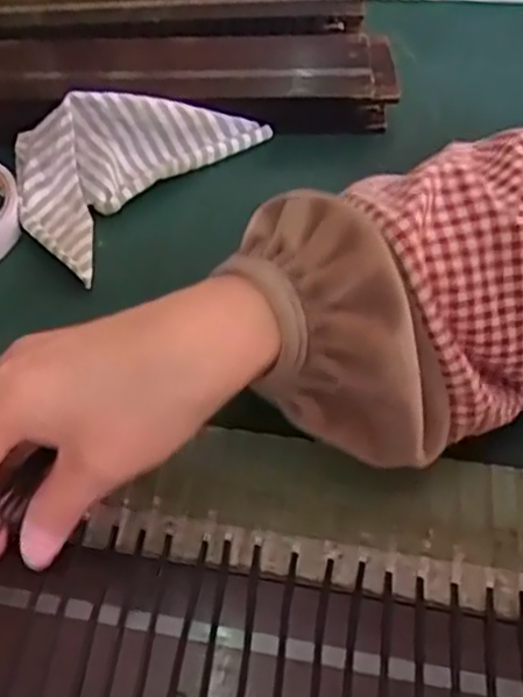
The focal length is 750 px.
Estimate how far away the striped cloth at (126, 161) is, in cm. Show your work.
Edge pixels: (79, 279), (266, 124)
Physical span ≈ 14.1 cm
Apparent span = √((266 − 79)² + (279 − 124)²) = 243 px
Distance from the camera = focal length × physical span ÷ apparent span = 750 × 14.1 ÷ 243 = 43.5 cm
